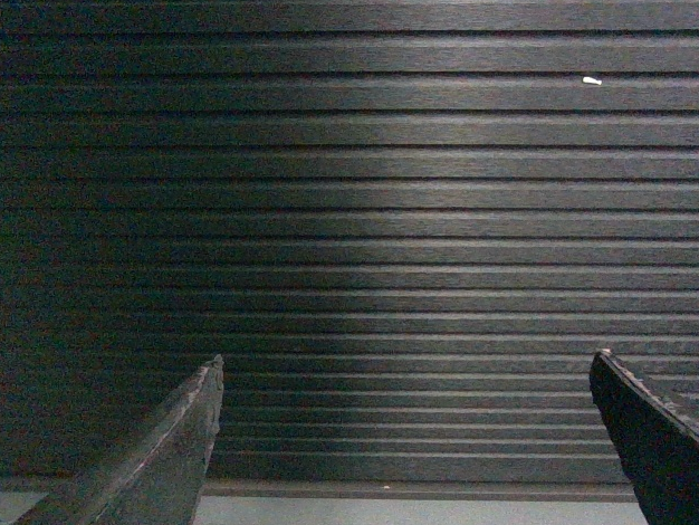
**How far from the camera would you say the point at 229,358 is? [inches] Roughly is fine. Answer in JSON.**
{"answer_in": 16}

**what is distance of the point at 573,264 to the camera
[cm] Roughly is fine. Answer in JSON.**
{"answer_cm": 34}

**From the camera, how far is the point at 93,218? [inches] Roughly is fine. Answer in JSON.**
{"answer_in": 13}

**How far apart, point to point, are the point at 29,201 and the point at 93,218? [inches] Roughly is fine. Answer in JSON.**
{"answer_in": 2}

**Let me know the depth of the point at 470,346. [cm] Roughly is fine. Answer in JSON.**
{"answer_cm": 38}

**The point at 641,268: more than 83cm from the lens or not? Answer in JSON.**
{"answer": false}

